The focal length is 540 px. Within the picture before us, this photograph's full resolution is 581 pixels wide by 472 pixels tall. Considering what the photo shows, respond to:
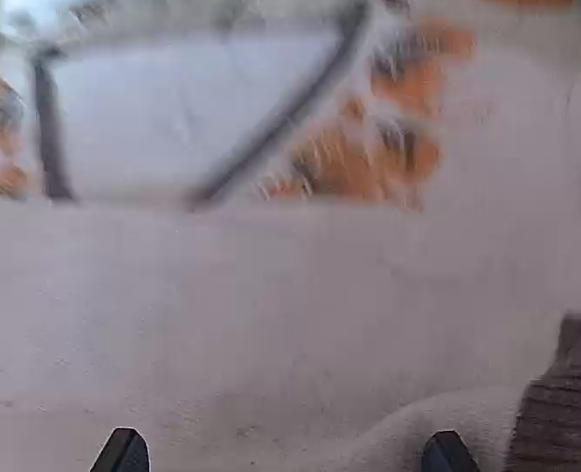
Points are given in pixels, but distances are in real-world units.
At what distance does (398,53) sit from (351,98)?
0.037m

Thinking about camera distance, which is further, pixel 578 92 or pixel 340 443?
pixel 578 92

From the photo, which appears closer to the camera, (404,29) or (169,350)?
(169,350)

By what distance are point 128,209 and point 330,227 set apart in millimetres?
80

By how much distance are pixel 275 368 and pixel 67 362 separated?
0.074m

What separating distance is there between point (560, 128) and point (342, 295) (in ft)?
0.380

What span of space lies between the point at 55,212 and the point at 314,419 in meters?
0.140

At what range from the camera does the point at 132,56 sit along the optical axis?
0.265 metres

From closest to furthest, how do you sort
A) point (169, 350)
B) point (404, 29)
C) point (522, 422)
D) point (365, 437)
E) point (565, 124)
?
point (522, 422), point (365, 437), point (169, 350), point (565, 124), point (404, 29)

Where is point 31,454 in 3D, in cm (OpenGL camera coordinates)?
(-8.7, -7.1, -15.3)

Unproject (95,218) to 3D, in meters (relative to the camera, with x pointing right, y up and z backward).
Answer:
(-0.078, 0.008, -0.205)

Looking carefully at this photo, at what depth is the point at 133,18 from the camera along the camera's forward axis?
28.3 centimetres

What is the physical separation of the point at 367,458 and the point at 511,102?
15.4 centimetres

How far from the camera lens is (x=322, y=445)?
0.141 meters

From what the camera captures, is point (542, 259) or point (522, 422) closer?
point (522, 422)

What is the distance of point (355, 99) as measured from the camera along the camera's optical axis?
0.706ft

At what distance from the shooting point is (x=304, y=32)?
0.248 m

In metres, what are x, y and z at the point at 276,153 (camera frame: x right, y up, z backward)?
(-0.005, 0.032, -0.204)

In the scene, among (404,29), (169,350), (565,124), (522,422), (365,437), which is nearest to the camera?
(522,422)

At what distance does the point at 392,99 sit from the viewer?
0.693 ft

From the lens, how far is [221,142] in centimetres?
21.4

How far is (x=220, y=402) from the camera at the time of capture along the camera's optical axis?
154 millimetres

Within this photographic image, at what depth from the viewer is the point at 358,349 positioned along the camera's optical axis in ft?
0.512
